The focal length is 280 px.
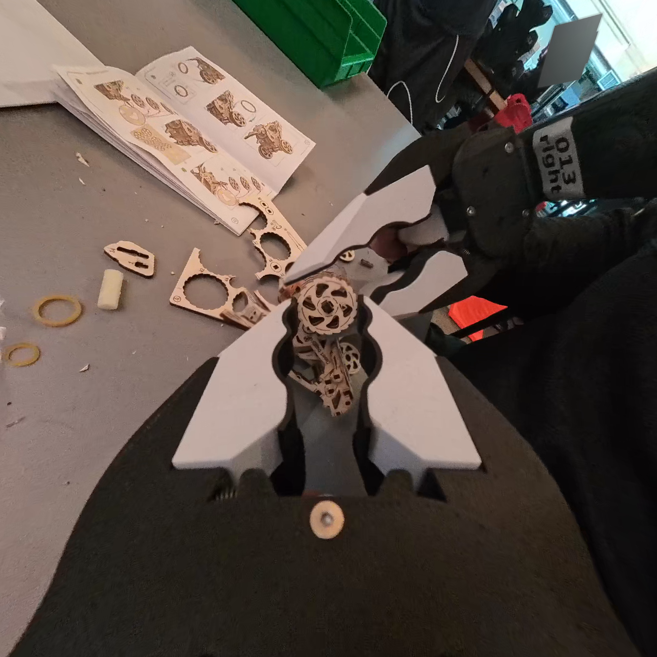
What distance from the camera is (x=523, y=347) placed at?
0.829 ft

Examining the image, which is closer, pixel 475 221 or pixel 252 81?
pixel 475 221

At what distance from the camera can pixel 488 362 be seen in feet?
0.891

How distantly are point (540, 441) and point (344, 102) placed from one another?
2.006 ft

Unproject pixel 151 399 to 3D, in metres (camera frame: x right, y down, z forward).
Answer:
(-0.109, 0.043, 0.169)

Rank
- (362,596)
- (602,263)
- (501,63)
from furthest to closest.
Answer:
1. (501,63)
2. (602,263)
3. (362,596)

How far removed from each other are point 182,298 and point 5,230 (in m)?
0.101

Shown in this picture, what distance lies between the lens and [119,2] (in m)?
0.299

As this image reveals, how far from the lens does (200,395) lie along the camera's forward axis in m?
0.079

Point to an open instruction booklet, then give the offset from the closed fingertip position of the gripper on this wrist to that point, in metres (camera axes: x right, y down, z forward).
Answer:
(184, 131), offset (-0.133, -0.167, 0.104)

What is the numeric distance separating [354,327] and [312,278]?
3.9 cm

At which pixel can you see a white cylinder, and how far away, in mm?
(110,288), 175 mm

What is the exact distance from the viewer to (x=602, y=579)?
0.486 feet

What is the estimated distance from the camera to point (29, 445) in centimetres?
13.5

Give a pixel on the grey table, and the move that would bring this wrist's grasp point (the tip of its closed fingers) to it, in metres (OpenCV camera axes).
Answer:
[71, 409], offset (-0.138, 0.059, -0.003)

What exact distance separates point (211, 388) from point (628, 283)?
0.297m

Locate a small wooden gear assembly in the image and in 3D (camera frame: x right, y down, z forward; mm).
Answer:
[326, 310], at (-1, -10, 147)

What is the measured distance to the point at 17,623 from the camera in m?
0.113

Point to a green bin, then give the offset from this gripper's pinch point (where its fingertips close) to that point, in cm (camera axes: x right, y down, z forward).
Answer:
[320,39], offset (-1.3, -43.8, 28.0)

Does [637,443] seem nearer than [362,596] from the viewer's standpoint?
No

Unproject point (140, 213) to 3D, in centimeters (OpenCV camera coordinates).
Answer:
(-14.6, -9.0, 21.5)

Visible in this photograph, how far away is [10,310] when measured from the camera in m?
0.152
